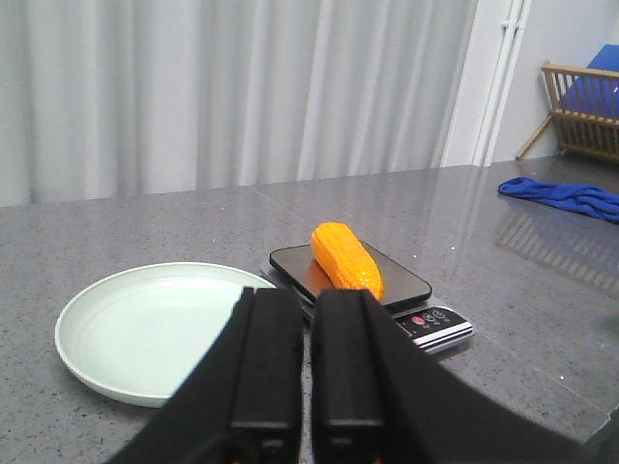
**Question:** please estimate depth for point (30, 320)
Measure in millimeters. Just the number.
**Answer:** 421

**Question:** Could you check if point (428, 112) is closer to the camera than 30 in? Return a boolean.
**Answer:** false

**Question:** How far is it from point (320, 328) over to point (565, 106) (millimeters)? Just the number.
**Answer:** 1472

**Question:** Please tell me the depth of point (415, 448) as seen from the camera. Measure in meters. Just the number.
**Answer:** 0.063

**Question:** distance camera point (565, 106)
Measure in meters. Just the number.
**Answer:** 1.346

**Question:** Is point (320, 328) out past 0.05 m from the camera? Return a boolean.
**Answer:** true

